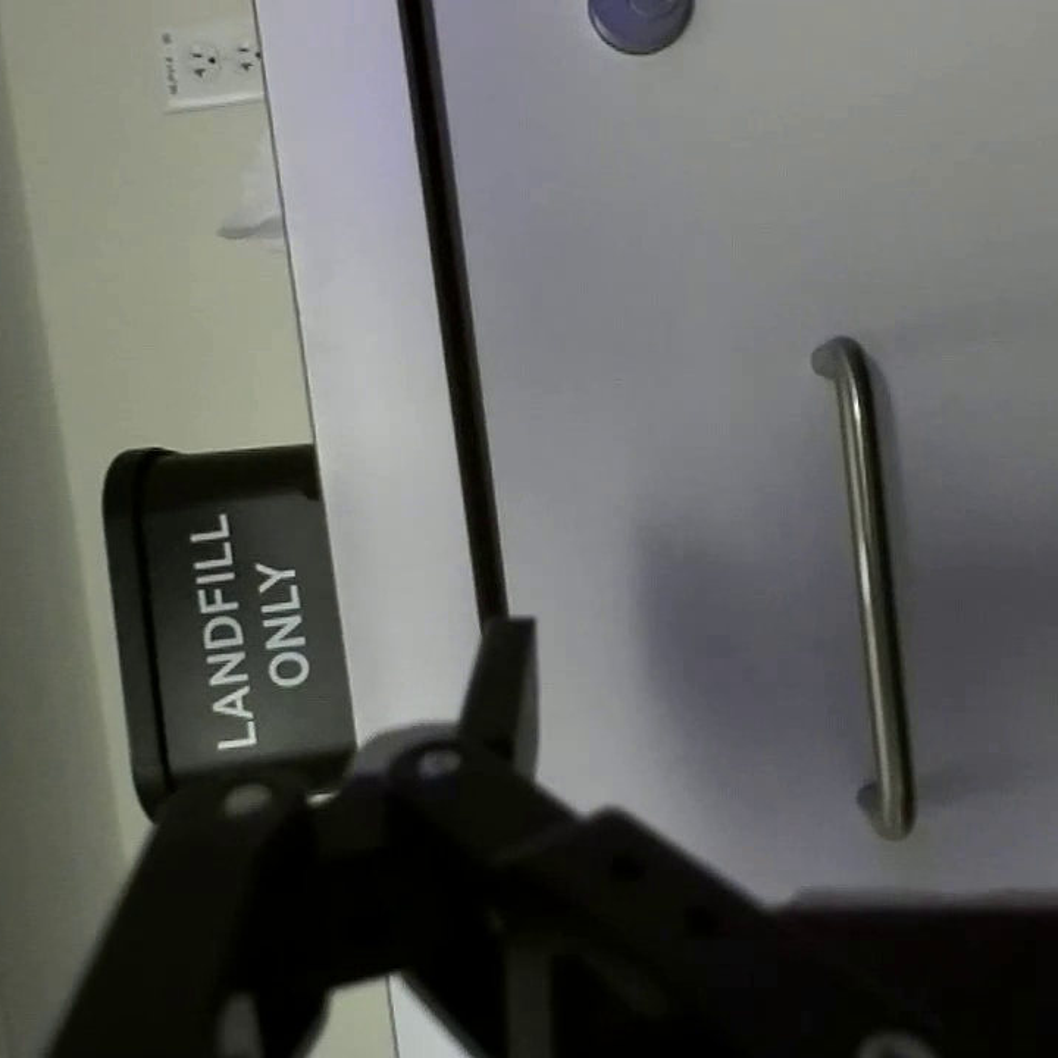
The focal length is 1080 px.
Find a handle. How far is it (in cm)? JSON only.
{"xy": [870, 573], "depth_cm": 23.5}
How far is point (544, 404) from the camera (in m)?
0.25
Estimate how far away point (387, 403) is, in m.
0.28
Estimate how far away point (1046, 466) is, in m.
0.25
